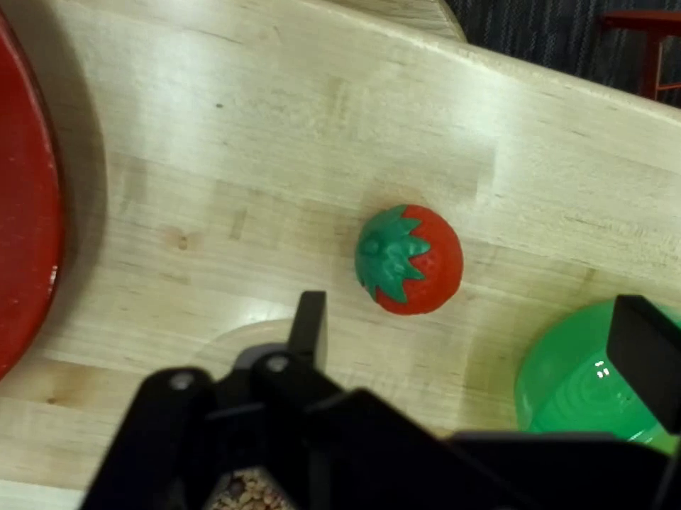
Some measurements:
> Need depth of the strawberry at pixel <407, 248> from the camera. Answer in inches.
7.5 in.
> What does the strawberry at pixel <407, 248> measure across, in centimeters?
4.1 cm.
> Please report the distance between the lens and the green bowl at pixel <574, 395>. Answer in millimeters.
265 mm.
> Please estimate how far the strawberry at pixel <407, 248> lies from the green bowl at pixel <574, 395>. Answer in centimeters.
13.8 cm.
